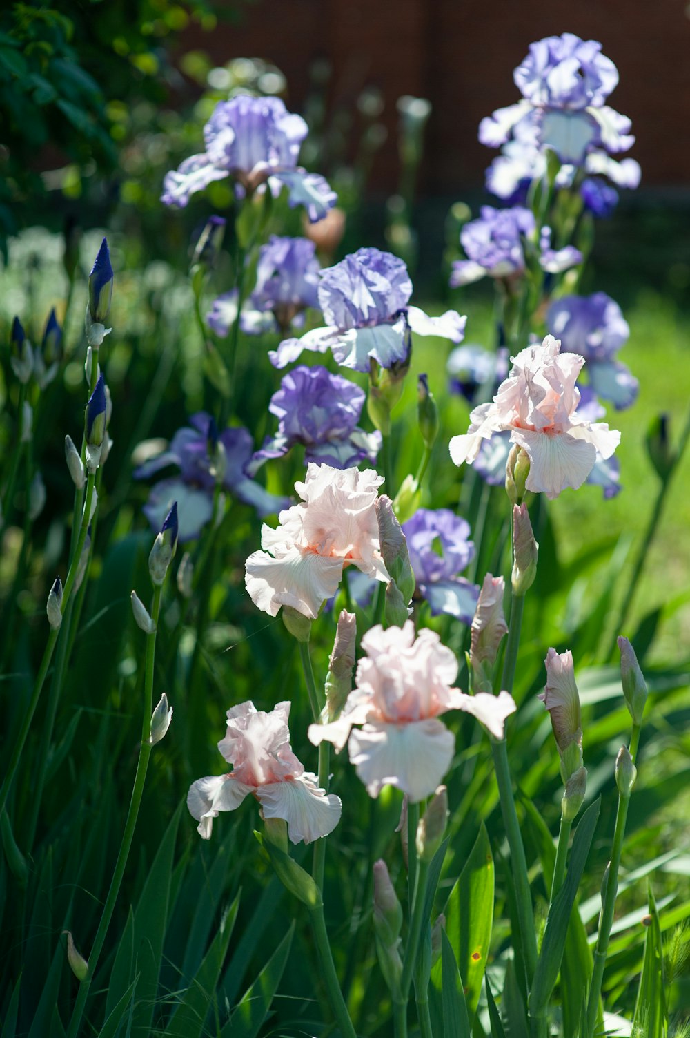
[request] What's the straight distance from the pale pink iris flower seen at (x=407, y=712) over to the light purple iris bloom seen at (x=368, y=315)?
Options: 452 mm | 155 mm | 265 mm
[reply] 452 mm
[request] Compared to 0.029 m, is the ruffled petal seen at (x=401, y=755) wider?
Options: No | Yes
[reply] Yes
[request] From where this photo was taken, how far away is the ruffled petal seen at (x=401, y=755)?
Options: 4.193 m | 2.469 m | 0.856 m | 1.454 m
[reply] 0.856 m
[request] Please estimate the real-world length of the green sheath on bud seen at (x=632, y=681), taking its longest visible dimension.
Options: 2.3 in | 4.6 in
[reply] 2.3 in
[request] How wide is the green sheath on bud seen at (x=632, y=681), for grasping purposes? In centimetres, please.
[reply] 1.4 cm.
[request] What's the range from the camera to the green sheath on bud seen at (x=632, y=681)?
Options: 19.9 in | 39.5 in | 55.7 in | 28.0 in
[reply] 39.5 in
